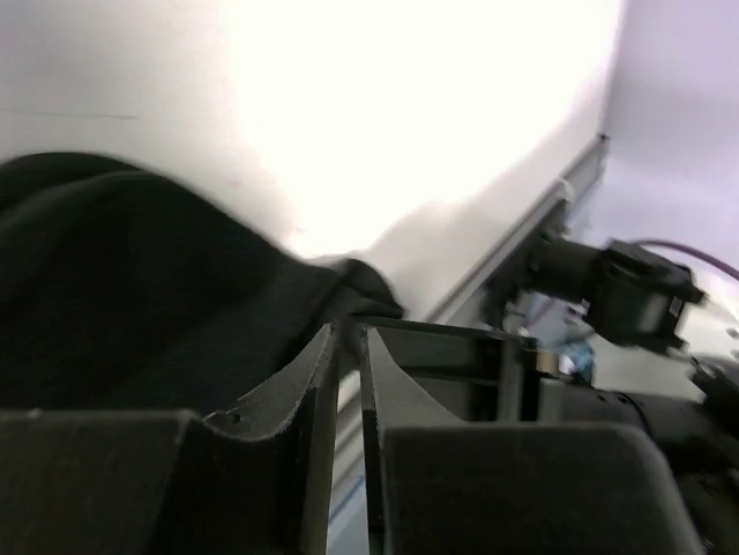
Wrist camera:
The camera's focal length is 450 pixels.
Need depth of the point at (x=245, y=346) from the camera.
Around 189 mm.
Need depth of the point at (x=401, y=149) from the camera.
Around 243 mm.
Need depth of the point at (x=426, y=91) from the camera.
Around 246 mm.
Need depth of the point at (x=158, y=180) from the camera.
Around 139 mm.
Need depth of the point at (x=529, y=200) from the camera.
Around 454 mm.
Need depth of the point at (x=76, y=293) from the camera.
Around 130 mm.
